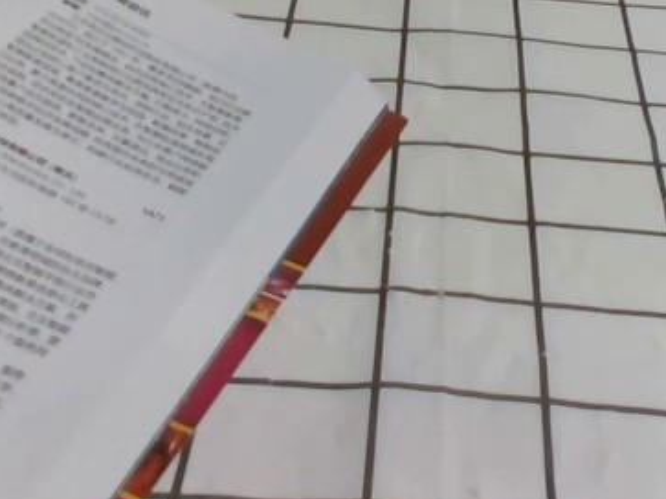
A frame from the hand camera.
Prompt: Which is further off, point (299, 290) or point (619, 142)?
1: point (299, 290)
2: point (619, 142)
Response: 2

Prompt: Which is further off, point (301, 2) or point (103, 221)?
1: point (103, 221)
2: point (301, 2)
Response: 2

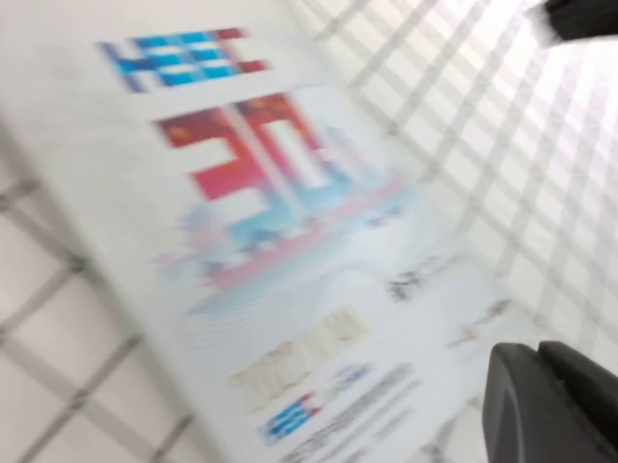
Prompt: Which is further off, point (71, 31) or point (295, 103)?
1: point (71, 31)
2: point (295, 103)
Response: 2

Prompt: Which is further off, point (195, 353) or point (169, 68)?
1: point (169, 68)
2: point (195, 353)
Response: 1

